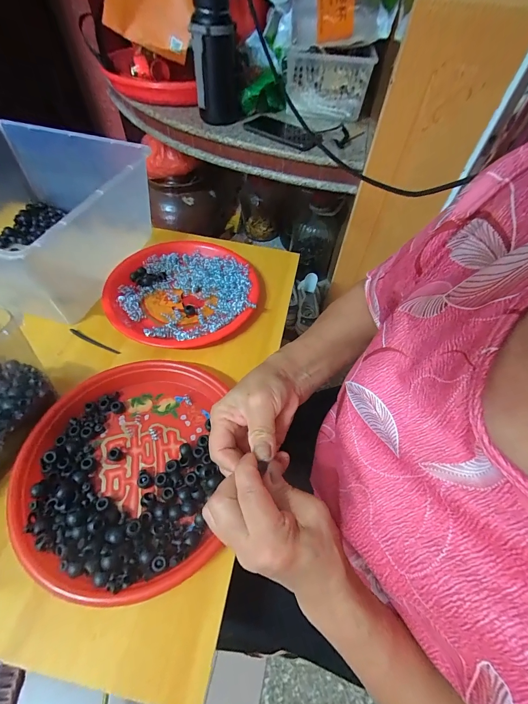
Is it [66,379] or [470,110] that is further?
[470,110]

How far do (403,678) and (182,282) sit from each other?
0.507 meters

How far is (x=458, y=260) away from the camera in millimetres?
218

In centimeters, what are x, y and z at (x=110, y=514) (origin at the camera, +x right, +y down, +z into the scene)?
(-15.3, 16.2, 30.8)

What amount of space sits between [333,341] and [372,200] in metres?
0.453

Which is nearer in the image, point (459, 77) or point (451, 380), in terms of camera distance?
point (451, 380)

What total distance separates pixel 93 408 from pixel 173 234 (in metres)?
0.376

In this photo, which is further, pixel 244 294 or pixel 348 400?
pixel 244 294

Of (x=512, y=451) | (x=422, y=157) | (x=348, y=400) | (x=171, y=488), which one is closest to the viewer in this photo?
(x=512, y=451)

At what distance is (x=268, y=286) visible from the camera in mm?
537

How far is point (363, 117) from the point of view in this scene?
77.5 centimetres

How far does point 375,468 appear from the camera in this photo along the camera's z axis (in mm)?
228

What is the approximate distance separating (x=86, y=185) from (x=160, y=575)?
67.2 centimetres

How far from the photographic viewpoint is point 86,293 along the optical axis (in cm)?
47.6

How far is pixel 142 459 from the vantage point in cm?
34.6

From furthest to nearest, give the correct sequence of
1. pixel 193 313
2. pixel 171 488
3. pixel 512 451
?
pixel 193 313
pixel 171 488
pixel 512 451

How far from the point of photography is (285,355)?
0.322 m

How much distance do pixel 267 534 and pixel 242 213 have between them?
1425 mm

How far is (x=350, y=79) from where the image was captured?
71.3 centimetres

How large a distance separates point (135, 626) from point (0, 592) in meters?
0.127

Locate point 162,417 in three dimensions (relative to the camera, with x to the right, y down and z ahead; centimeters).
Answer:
(-12.5, 8.0, 37.7)

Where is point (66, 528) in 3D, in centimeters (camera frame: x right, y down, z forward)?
(-18.8, 16.7, 29.2)

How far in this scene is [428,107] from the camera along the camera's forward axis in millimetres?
513
